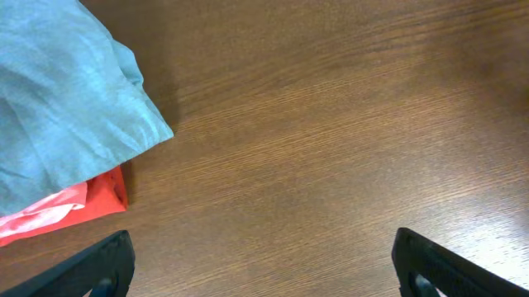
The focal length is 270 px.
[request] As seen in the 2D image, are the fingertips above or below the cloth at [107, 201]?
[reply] below
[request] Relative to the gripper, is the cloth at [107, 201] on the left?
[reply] yes
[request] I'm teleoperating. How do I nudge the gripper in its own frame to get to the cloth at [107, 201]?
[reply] left 0.151 m, down 0.086 m and forward 0.136 m
